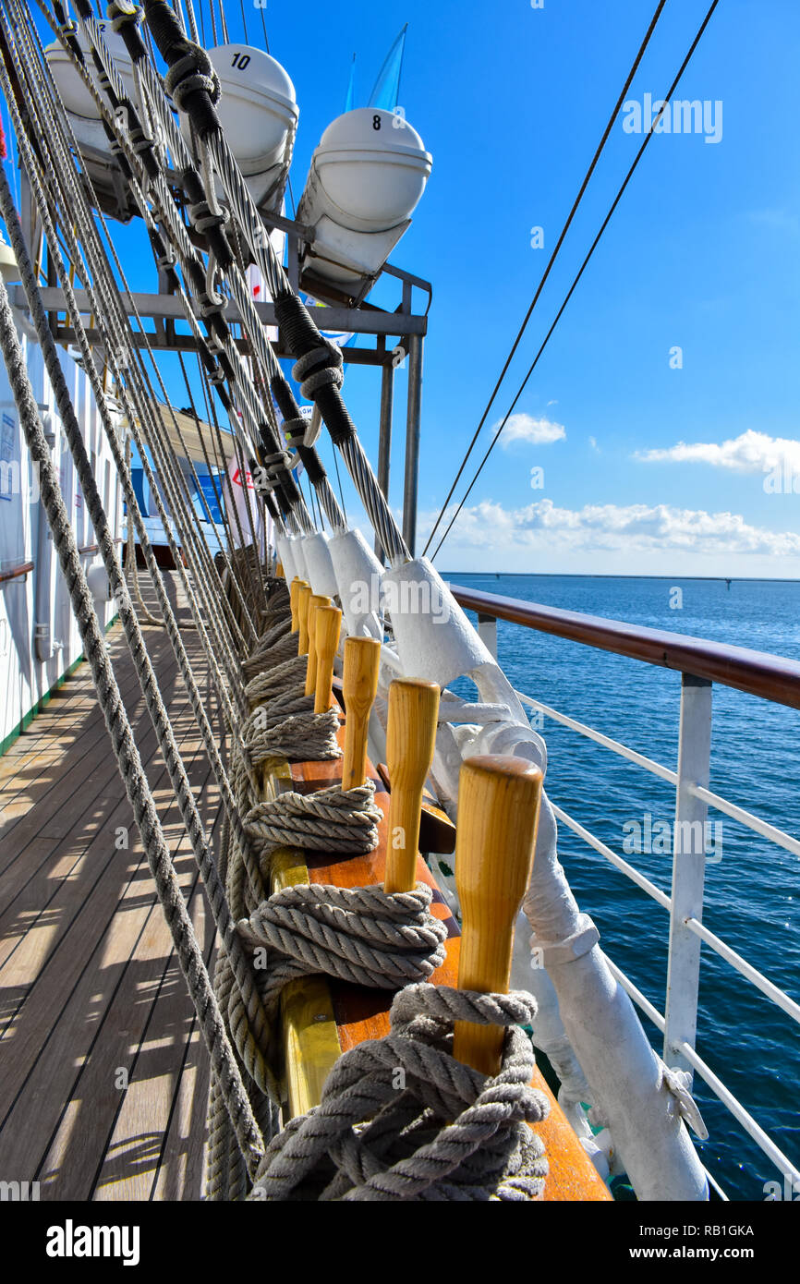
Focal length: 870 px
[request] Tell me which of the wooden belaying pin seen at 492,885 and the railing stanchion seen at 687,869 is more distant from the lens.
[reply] railing stanchion
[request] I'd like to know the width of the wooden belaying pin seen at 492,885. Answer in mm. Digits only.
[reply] 43
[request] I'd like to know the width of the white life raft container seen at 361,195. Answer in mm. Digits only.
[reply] 603
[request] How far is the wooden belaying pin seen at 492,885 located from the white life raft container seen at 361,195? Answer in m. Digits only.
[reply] 4.969
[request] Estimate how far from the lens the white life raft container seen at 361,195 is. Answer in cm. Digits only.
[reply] 476.7
